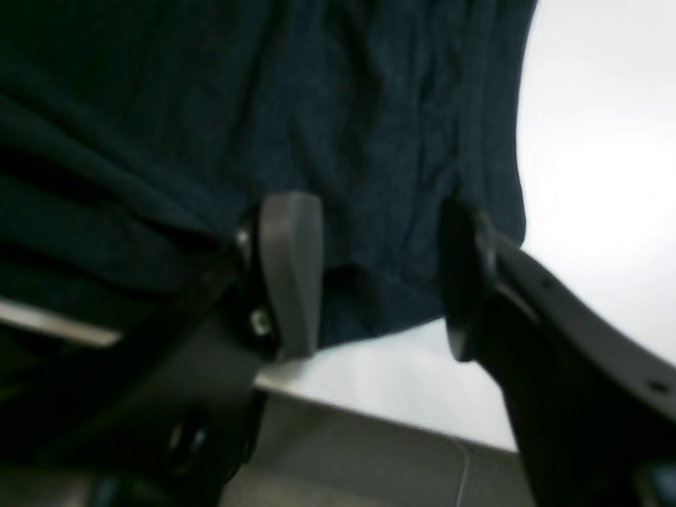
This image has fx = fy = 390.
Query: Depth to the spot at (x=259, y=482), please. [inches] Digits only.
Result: 35.8
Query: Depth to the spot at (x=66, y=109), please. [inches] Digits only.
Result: 6.5
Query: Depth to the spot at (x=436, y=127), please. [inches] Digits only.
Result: 6.2
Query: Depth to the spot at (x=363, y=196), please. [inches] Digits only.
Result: 6.3
